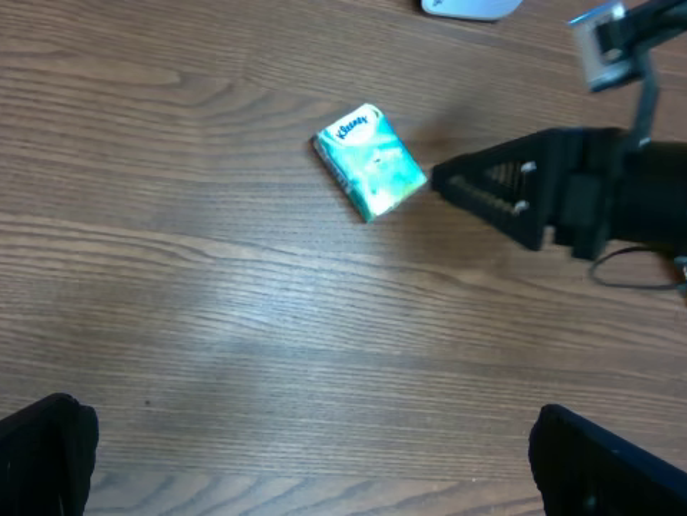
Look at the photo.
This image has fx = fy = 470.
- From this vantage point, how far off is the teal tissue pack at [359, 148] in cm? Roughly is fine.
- 34 centimeters
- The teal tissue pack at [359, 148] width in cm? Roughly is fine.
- 5 centimeters
